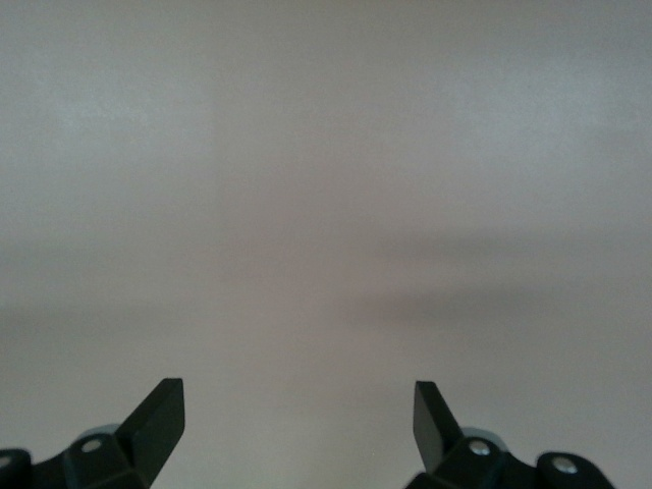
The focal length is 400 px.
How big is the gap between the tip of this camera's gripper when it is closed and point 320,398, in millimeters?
417

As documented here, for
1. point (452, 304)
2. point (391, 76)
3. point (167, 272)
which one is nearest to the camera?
point (391, 76)

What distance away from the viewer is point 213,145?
471mm

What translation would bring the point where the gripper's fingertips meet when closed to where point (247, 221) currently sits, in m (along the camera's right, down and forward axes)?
(-0.091, -0.090, 0.330)

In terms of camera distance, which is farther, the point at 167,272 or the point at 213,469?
the point at 213,469

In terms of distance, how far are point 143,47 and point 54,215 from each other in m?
0.227

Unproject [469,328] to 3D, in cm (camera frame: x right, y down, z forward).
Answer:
(19.4, 11.4, 54.3)

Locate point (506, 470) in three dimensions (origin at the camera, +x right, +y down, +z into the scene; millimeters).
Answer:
(45, 57, 99)

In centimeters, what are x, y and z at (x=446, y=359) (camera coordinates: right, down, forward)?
(16.5, 15.8, 55.1)

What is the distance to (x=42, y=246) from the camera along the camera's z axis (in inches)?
18.97

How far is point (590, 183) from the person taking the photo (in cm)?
51.2

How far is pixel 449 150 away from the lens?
19.31 inches

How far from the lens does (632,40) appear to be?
1.565ft

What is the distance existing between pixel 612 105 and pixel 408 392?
1.515 ft

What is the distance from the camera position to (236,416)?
21.58 inches

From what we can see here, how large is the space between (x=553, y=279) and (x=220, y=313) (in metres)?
0.452

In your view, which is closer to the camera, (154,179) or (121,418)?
(154,179)

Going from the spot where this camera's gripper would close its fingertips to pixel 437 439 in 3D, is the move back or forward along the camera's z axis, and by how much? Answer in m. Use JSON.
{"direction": "back", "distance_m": 0.048}

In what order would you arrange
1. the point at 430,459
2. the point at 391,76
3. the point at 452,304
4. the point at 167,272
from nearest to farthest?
the point at 430,459 → the point at 391,76 → the point at 167,272 → the point at 452,304

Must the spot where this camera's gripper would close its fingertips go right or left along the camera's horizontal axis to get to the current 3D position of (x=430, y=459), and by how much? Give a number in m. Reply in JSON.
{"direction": "right", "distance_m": 0.043}

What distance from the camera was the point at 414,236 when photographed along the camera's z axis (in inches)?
20.14

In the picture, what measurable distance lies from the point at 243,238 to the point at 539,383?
0.469m

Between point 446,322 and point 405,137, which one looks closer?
point 405,137

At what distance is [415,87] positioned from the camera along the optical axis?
1.549 feet

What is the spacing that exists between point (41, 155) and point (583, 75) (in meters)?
0.661

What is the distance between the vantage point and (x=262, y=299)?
1.693ft

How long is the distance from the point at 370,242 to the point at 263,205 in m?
0.144
